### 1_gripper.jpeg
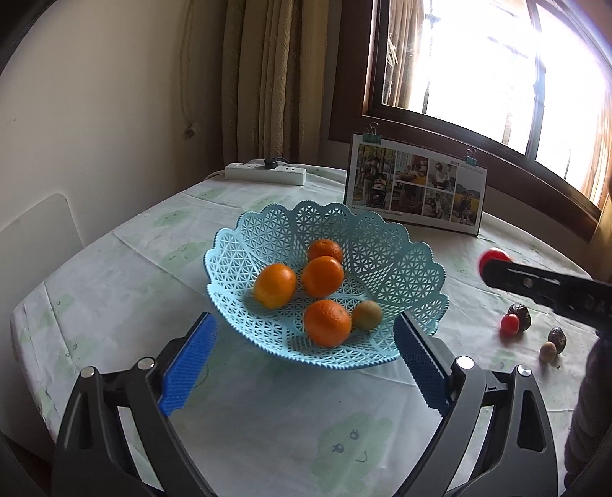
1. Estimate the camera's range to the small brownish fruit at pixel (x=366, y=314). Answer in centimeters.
~18.9 centimetres
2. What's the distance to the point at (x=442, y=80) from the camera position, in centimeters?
~66.3 centimetres
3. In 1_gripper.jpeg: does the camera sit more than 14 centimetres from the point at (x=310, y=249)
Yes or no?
yes
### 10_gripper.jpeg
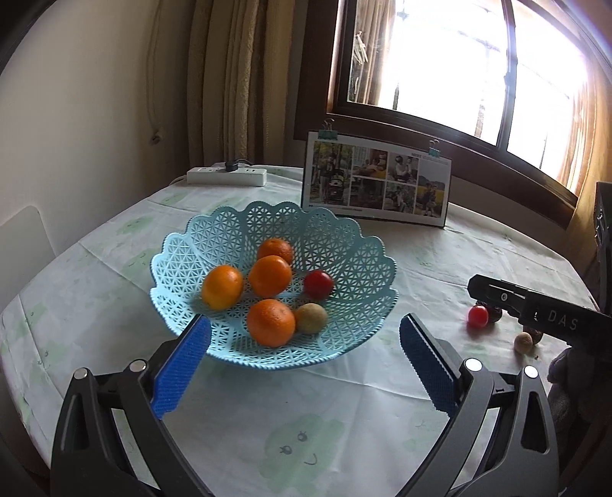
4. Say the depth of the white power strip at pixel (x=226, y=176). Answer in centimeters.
~47.6 centimetres
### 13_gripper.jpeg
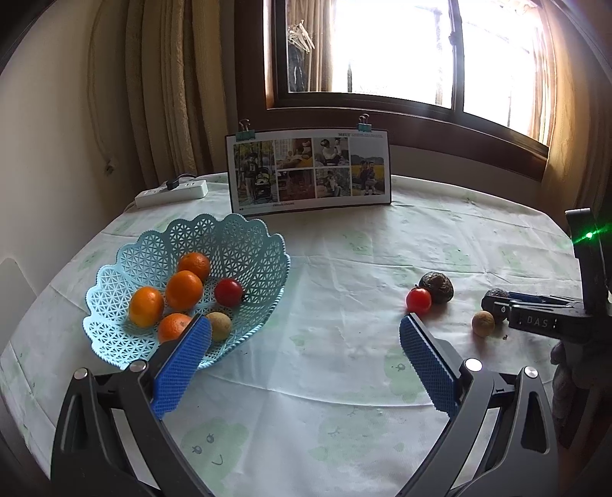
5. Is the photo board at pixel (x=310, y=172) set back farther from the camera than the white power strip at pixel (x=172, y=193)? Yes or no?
no
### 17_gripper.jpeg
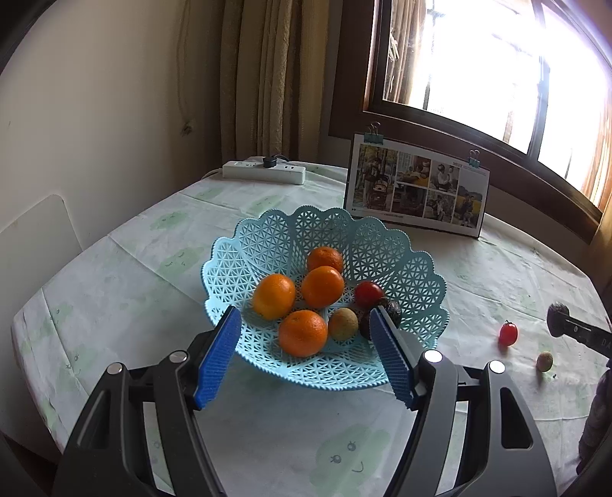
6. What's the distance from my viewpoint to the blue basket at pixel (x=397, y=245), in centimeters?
~25.0 centimetres
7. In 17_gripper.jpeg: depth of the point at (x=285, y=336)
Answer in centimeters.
~16.7 centimetres
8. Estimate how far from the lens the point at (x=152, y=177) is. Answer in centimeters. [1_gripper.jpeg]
~60.6 centimetres
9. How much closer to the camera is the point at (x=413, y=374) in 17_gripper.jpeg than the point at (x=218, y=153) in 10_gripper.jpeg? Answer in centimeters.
69.3 centimetres
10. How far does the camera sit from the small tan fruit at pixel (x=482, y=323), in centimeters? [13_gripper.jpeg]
~17.3 centimetres
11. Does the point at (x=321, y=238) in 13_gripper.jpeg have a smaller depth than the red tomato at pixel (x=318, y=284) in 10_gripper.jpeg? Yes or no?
no
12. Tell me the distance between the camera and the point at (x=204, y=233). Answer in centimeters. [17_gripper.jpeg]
~31.4 centimetres
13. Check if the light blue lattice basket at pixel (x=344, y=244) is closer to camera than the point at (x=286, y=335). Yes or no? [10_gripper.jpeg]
no
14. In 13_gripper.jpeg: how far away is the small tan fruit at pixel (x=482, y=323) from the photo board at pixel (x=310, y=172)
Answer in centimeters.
~33.8 centimetres
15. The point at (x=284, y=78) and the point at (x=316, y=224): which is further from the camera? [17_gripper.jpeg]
the point at (x=284, y=78)
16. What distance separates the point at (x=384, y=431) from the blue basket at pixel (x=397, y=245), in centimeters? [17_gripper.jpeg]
~19.1 centimetres
